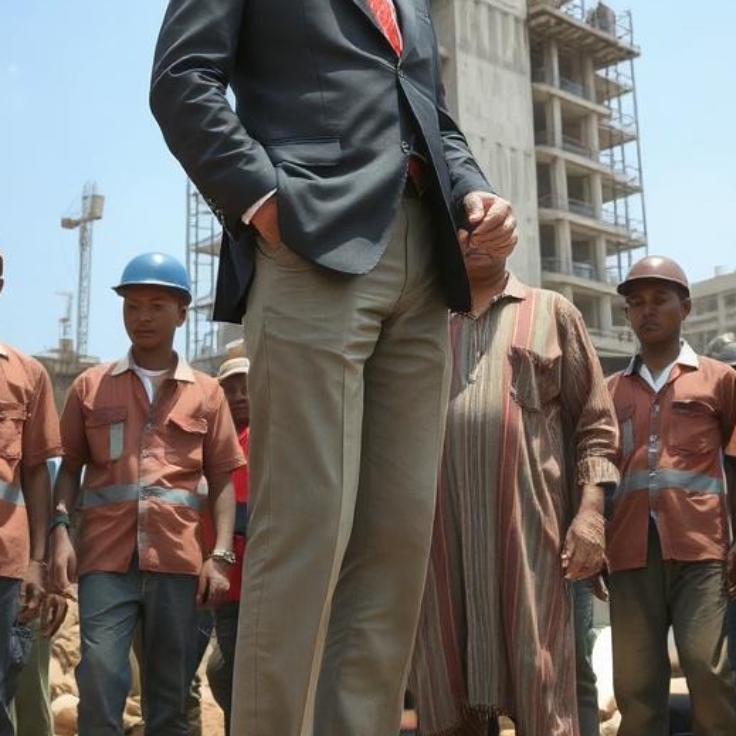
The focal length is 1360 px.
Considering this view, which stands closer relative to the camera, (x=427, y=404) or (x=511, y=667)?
(x=427, y=404)

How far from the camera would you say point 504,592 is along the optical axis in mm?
4373

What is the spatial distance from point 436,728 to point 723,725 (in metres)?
1.73

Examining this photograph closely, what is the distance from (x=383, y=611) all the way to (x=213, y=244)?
4552cm

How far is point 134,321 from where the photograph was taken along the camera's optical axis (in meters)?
6.27

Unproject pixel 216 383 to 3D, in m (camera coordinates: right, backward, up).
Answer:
(-0.71, -6.51, -0.07)

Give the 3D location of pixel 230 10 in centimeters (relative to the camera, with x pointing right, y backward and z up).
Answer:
(-30, -298, 78)

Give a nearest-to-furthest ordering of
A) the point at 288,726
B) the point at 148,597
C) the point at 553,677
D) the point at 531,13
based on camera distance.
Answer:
the point at 288,726, the point at 553,677, the point at 148,597, the point at 531,13

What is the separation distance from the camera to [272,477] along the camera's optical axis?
2852 mm

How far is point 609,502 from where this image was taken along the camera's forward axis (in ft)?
20.1

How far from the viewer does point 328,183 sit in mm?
2852

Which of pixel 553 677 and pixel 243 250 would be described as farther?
pixel 553 677

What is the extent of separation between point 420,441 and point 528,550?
1.49m

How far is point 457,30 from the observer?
4552 cm

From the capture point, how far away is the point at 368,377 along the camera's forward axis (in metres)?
3.04

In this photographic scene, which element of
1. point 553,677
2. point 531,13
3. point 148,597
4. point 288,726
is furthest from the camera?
point 531,13

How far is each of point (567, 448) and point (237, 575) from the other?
2.39 meters

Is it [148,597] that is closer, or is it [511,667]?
[511,667]

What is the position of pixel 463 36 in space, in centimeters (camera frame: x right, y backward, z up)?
(321, -4570, 1125)

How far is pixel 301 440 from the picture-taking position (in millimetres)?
2830

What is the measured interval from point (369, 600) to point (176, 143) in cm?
106

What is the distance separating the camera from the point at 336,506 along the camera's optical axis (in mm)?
2820

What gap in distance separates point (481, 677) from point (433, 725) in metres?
0.24
